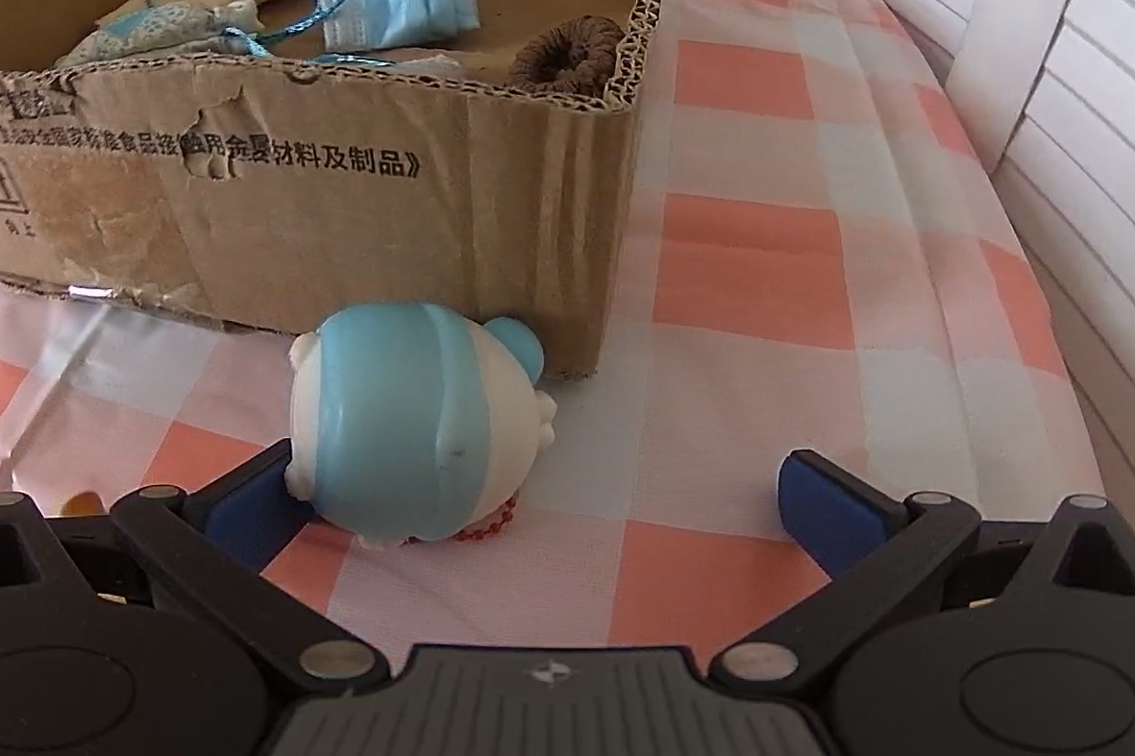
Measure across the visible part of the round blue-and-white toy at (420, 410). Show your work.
Physical span: about 4.3 cm
Edge pixels: (416, 538), (425, 304)
Span in the image = sqrt((425 - 416)^2 + (538 - 304)^2) = 234 px
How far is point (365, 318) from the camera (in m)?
0.127
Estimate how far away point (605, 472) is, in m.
0.153
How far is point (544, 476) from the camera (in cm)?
15.2
